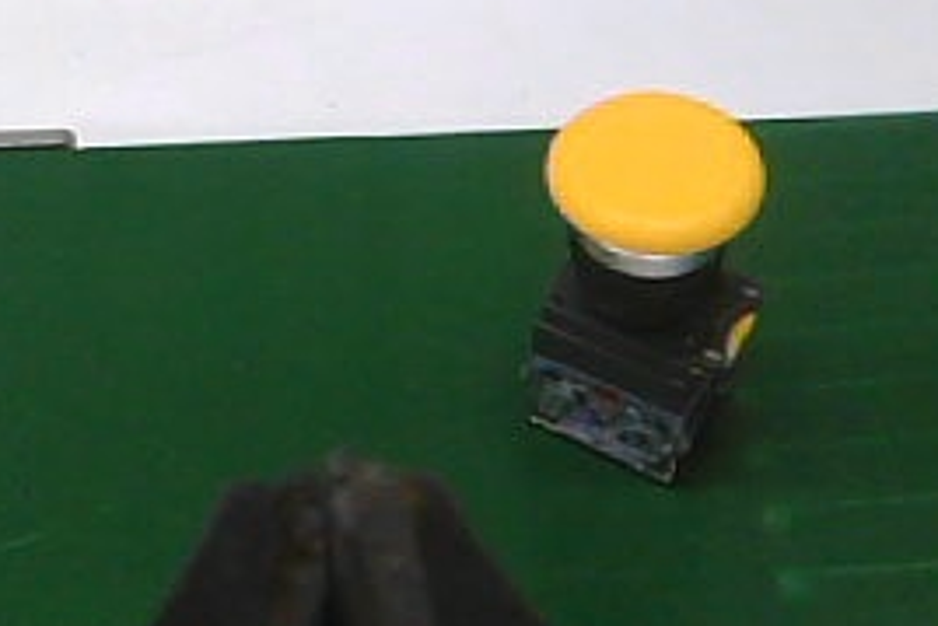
Q: How wide must the gripper open to fit around the yellow button near [652, 173]? Roughly is fine.
A: 4 centimetres
Q: Where along the depth axis is the yellow button near [652, 173], counting from the camera? Roughly is fine.
A: 32 centimetres
